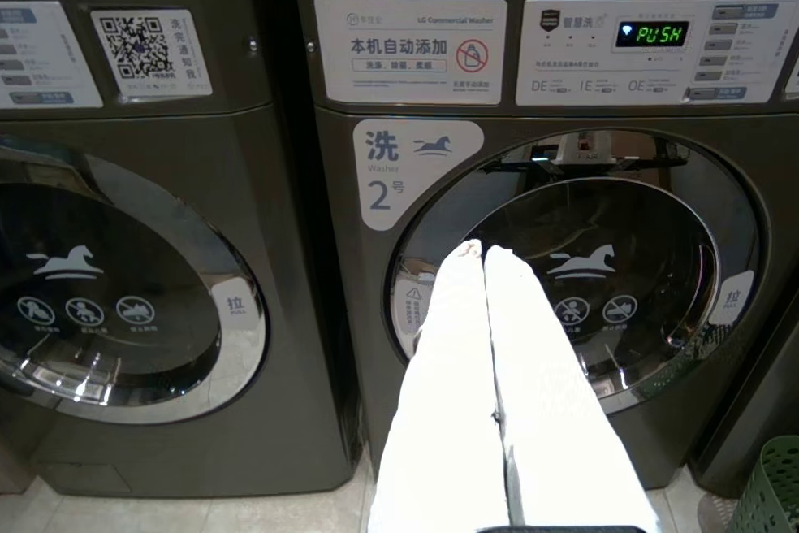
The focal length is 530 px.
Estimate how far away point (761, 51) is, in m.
0.55
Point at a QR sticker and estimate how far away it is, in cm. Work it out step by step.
Location: (150, 41)
Edge pixels: (106, 54), (200, 51)
Size in the image = sqrt((200 - 106)**2 + (54 - 51)**2) = 94 px
Physical size ~ 9.8 cm
Distance from the camera = focal length * physical size / size in the image = 530 * 9.8 / 94 = 55.3 cm
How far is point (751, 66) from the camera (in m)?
0.56
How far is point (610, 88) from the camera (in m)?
0.57
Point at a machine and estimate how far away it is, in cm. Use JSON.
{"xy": [125, 323], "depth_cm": 82.8}
